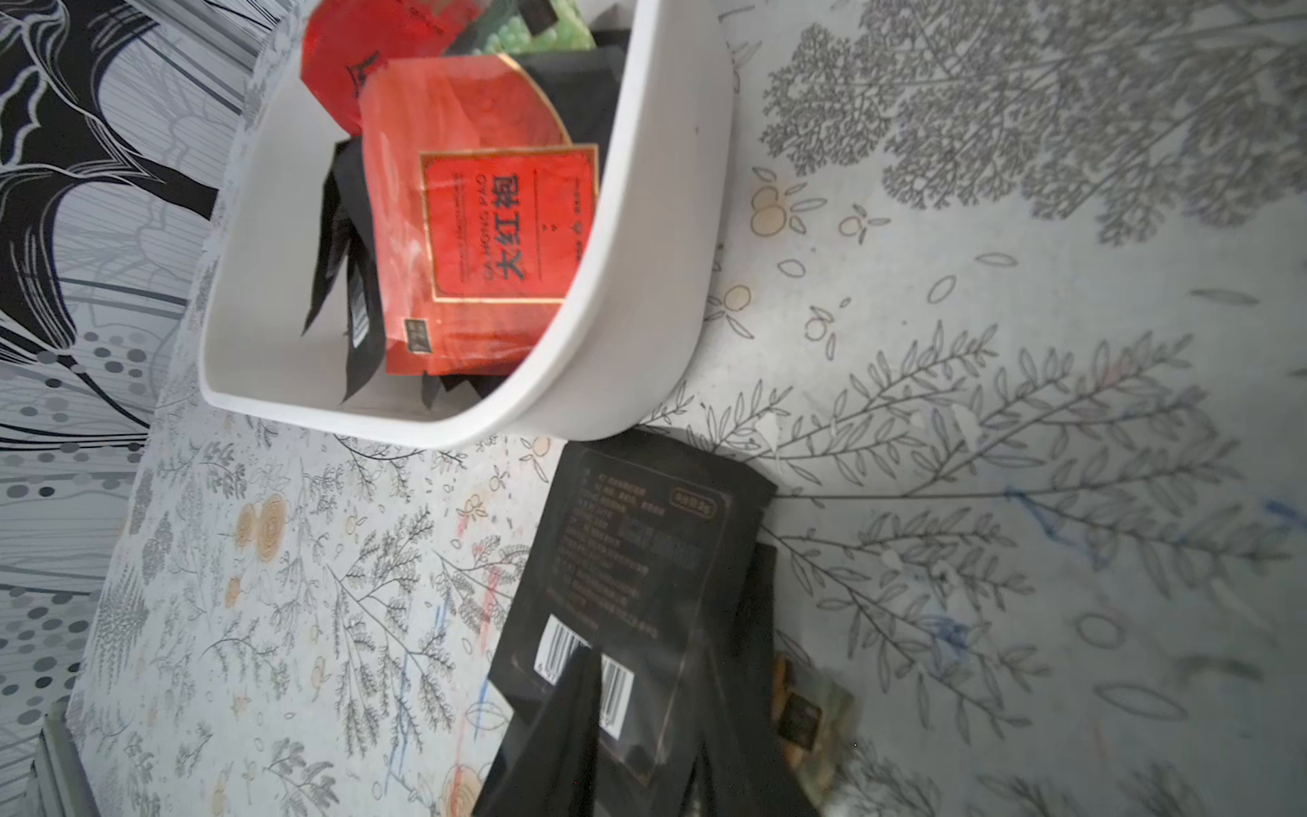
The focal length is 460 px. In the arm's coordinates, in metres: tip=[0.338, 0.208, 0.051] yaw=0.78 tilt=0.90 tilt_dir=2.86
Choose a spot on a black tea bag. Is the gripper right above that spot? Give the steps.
Black tea bag: pixel (637, 552)
Where the gripper would land: (719, 644)
Error right in the picture ≈ -0.019 m
Error up in the picture ≈ 0.022 m
Picture right, in the arm's axes = (cos(yaw), sin(yaw)) = (cos(0.78), sin(0.78)) = (0.711, 0.703)
Picture up, in the arm's axes = (-sin(yaw), cos(yaw)) = (-0.703, 0.711)
Move = error right × picture right + error up × picture up = -0.019 × (0.711, 0.703) + 0.022 × (-0.703, 0.711) = (-0.029, 0.002) m
Target = tip + move = (0.338, 0.208) + (-0.029, 0.002) = (0.309, 0.210) m
Length of the move = √((-0.029)² + 0.002²) = 0.029 m
Lined up (within 0.02 m)? 0.029 ≥ 0.02, so no
